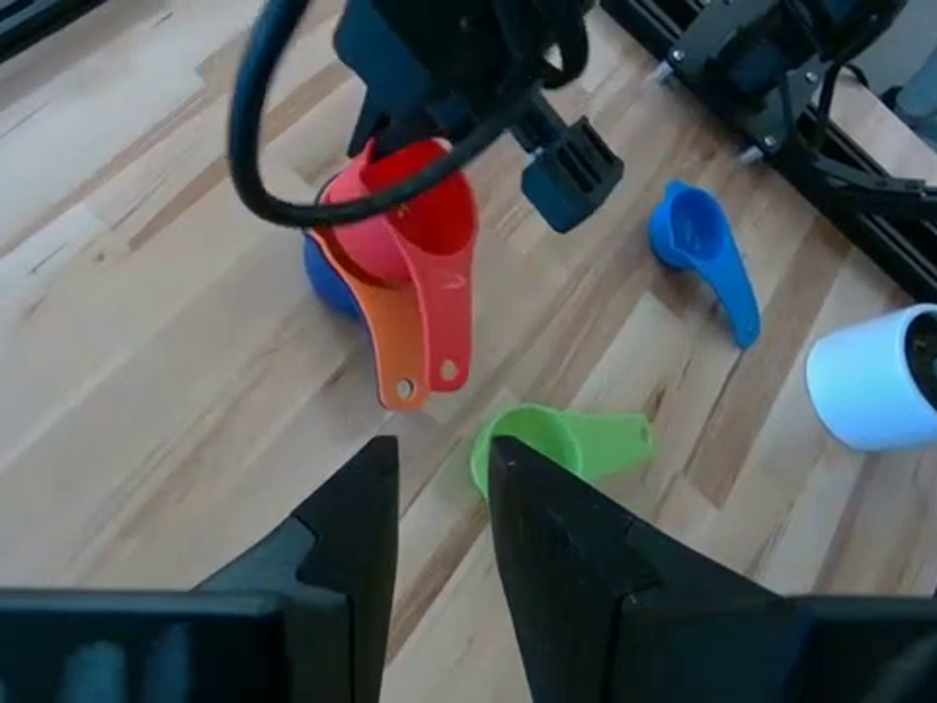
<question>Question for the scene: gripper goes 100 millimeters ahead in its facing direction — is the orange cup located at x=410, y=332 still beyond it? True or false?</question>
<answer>True</answer>
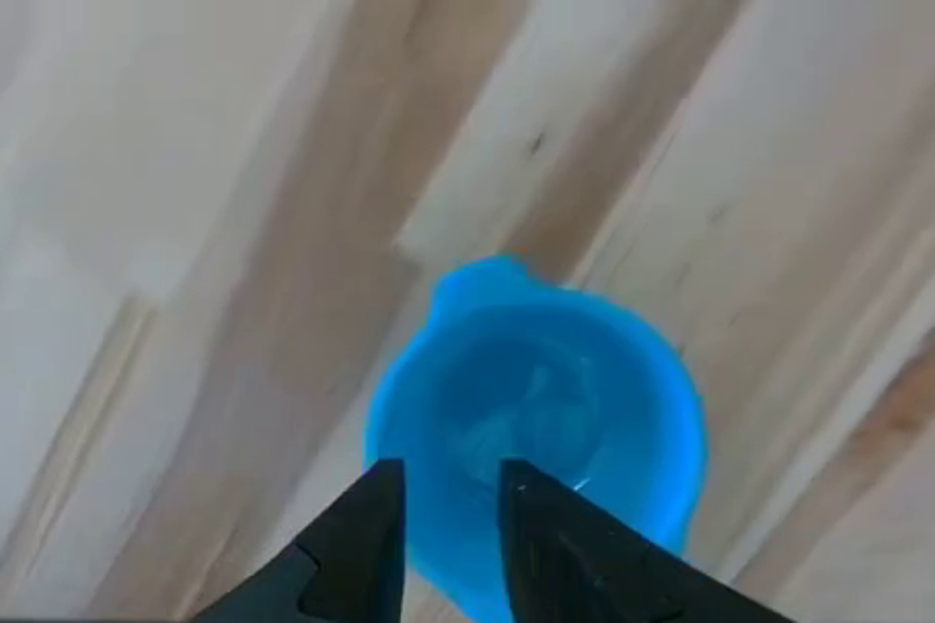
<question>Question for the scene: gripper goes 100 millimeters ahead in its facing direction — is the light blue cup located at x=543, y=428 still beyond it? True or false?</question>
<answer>False</answer>
